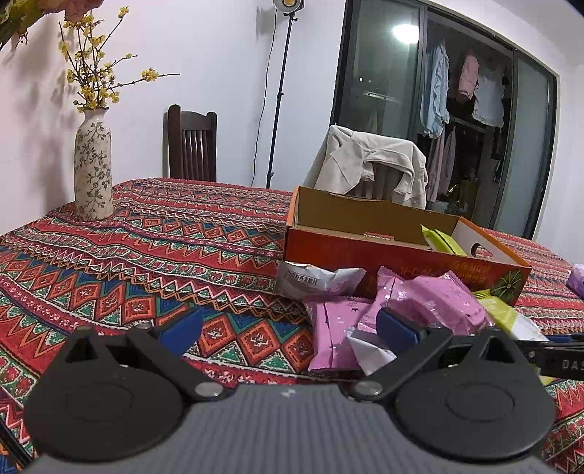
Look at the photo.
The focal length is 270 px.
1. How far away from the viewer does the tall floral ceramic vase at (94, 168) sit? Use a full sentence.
The camera is separated from the tall floral ceramic vase at (94, 168) by 348 millimeters.
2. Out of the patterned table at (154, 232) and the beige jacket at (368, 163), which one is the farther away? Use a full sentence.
Checking the patterned table at (154, 232) against the beige jacket at (368, 163), the farther from the camera turns out to be the beige jacket.
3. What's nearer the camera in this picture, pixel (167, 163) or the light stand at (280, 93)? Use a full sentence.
In the depth comparison of pixel (167, 163) and the light stand at (280, 93), the closer one is pixel (167, 163).
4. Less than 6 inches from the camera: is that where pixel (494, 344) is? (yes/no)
Yes.
